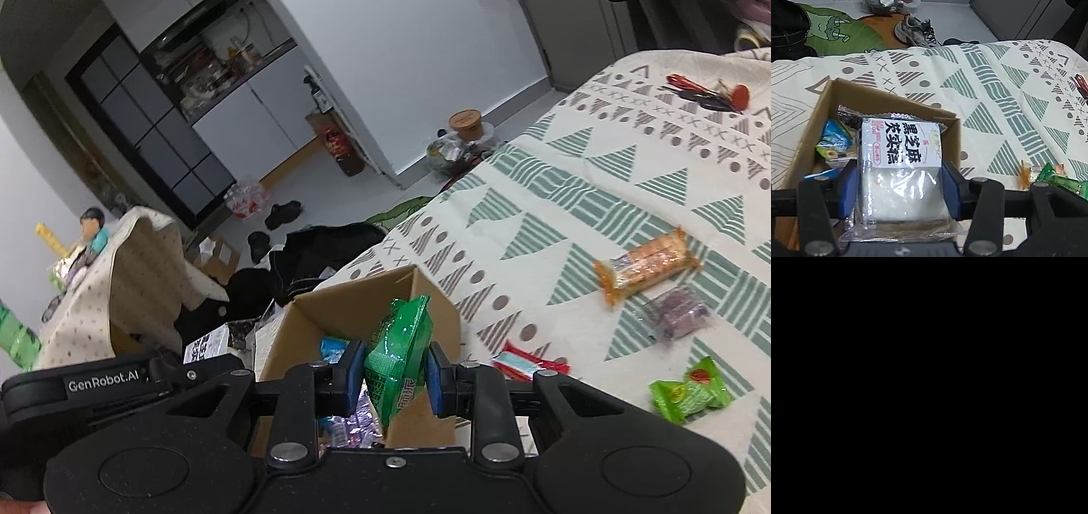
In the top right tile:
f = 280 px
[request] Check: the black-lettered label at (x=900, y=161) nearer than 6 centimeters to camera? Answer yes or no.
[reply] no
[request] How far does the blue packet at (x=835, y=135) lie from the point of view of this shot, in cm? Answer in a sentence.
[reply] The blue packet at (x=835, y=135) lies at roughly 31.4 centimeters from the camera.
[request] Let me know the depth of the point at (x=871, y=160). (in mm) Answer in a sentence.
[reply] Relative to the camera, the point at (x=871, y=160) sits at a depth of 137 millimeters.
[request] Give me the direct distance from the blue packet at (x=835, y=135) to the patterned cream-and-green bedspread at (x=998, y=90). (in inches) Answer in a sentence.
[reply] The patterned cream-and-green bedspread at (x=998, y=90) lies at a distance from the blue packet at (x=835, y=135) of about 13.2 inches.
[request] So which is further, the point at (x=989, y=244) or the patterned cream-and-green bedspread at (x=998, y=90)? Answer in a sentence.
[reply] When the point at (x=989, y=244) and the patterned cream-and-green bedspread at (x=998, y=90) are compared by camera distance, the farther is the patterned cream-and-green bedspread at (x=998, y=90).
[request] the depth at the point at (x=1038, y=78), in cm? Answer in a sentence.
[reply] The distance from the camera to the point at (x=1038, y=78) is 60.5 centimeters.
